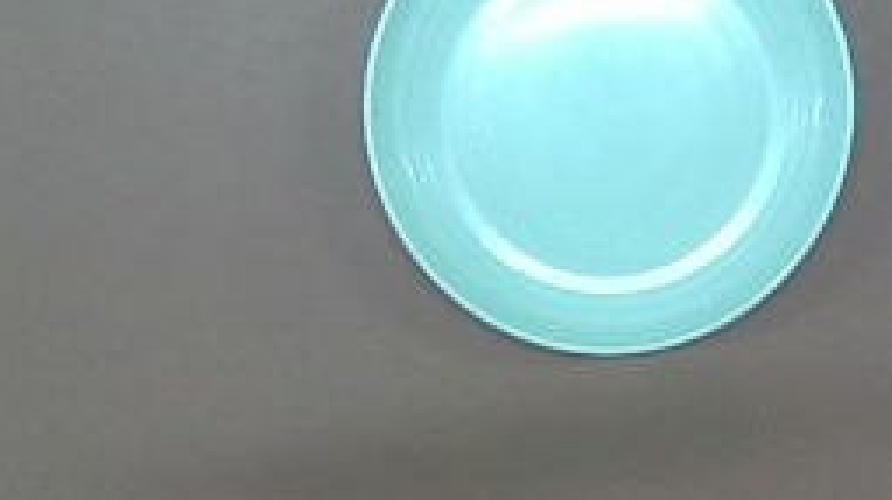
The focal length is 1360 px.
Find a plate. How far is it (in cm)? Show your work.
Position in the image: (610, 85)
Endpoints: (365, 108), (851, 108)
Span in the image = 851 - 365 = 486 px
Actual span ≈ 19.6 cm
Depth = focal length · actual span / span in the image = 1360 · 19.6 / 486 = 54.8 cm
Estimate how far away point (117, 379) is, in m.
0.58
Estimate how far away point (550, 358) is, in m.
0.58
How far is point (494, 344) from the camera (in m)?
0.58
